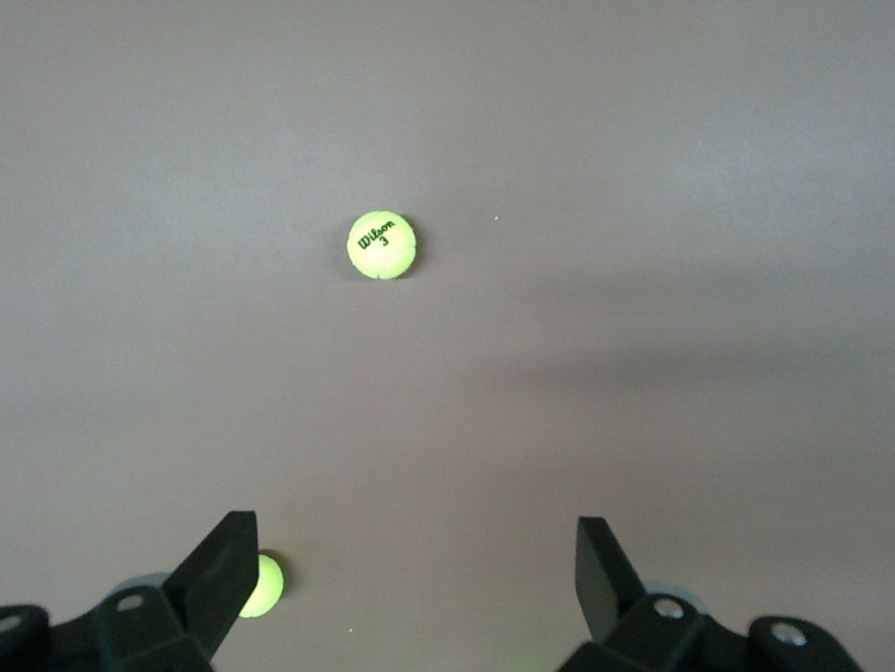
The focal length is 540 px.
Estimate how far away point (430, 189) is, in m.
0.576
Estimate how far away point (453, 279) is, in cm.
59.4
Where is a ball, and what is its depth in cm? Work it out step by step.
Location: (381, 238)
Edge pixels: (347, 245), (416, 245)
Apparent size = 416 - 347 = 69 px
Actual size: about 6.8 cm
Depth = focal length * actual size / apparent size = 540 * 6.8 / 69 = 53.2 cm
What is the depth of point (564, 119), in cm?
56.2
